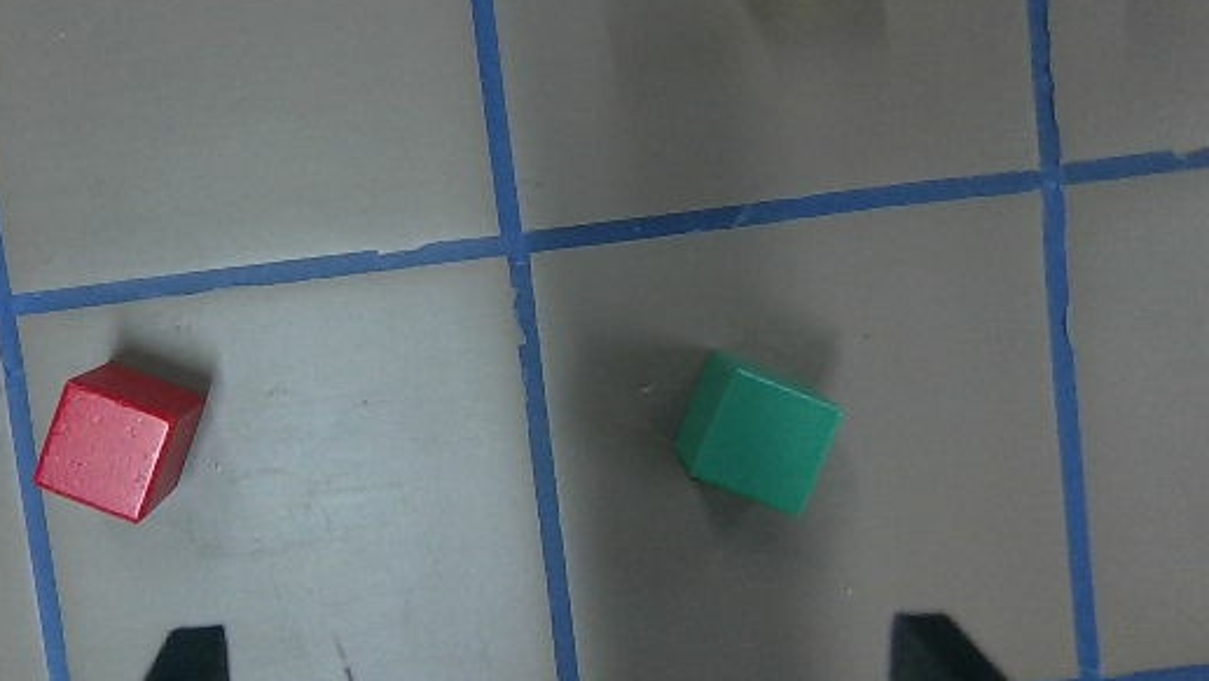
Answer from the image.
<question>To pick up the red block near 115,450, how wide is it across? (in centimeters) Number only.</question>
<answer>5.9</answer>
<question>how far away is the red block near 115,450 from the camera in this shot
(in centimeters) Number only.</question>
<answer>45.1</answer>
